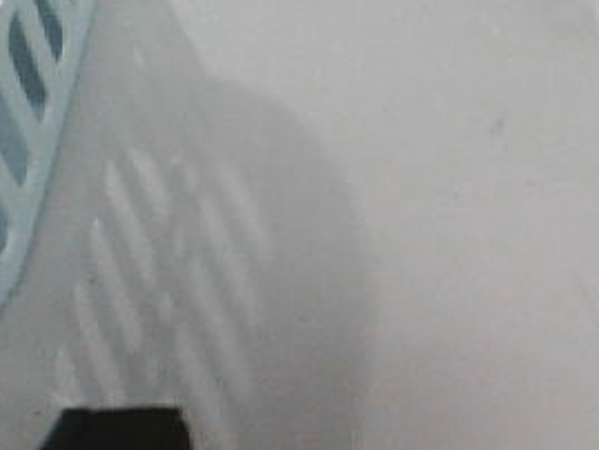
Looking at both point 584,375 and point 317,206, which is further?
point 317,206

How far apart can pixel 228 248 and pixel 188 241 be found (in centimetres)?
1.2

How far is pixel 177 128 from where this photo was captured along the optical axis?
345 millimetres

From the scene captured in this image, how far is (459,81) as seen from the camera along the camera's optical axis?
347mm

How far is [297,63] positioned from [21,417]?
135mm

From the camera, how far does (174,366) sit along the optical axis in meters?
0.320

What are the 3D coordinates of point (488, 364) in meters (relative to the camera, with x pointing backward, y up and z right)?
(-0.316, -0.040, 0.055)

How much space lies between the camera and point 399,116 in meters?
0.344

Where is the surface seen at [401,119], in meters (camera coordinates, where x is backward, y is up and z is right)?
(-0.344, 0.033, 0.032)

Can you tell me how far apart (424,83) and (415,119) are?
0.043ft

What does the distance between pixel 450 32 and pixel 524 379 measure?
0.380 ft

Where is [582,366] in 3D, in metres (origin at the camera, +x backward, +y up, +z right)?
(-0.314, -0.041, 0.082)

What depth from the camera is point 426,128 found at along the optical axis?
13.48 inches

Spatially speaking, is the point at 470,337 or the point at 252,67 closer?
the point at 470,337

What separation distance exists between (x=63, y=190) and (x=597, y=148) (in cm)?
16.5

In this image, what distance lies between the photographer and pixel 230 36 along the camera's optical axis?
35.6 cm

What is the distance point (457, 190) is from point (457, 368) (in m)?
0.056

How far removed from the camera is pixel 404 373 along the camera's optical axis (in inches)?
12.45

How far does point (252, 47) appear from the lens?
35.4 cm

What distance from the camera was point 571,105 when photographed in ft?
1.124
